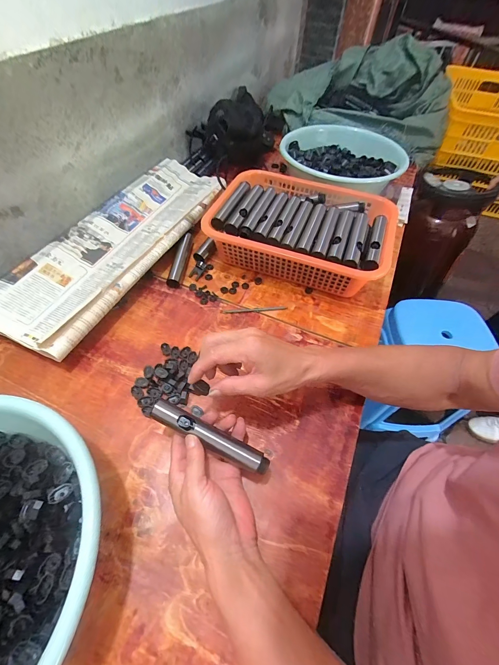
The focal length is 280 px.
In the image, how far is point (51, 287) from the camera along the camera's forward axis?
477mm

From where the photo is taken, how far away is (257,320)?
0.52 m

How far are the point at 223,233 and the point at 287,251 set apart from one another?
0.12m

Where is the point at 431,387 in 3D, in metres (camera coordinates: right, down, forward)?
(0.235, 0.070, 0.364)

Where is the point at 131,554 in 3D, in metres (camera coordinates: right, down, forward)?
(-0.129, 0.243, 0.308)

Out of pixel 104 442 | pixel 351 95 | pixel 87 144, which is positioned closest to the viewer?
pixel 104 442

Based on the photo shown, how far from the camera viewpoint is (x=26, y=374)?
1.412 ft

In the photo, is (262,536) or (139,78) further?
(139,78)

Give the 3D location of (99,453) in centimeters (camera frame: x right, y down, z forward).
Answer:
(-19.7, 15.8, 37.0)

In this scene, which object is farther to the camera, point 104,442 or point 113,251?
point 113,251

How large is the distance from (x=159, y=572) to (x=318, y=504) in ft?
0.62

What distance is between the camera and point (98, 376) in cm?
43.2

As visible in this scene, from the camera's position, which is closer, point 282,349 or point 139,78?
point 282,349

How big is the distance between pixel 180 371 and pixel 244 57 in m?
0.92

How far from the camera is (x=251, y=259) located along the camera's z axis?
1.809 ft

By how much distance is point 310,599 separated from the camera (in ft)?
0.95

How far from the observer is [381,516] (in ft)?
1.33

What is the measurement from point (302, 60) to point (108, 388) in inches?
69.26

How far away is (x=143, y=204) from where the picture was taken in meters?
0.62

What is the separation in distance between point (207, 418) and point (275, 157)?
82.5cm

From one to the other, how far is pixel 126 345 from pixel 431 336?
77.3cm

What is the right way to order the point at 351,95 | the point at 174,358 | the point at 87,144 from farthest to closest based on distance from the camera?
the point at 351,95, the point at 87,144, the point at 174,358

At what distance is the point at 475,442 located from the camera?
94.4 centimetres
